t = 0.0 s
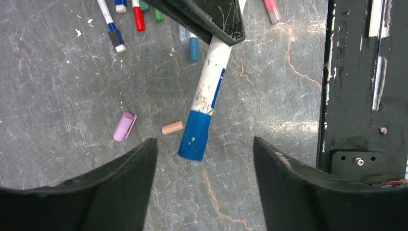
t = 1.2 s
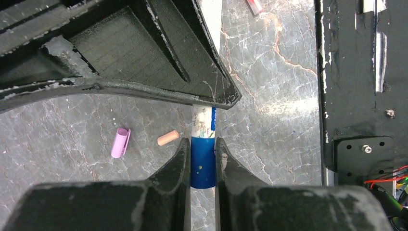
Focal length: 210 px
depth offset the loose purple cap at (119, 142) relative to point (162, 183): 220mm
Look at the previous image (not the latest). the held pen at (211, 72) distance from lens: 132mm
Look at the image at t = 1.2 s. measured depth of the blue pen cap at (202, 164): 120mm
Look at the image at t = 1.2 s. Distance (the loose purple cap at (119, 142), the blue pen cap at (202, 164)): 211mm
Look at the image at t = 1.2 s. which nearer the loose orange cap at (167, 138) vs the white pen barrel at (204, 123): the white pen barrel
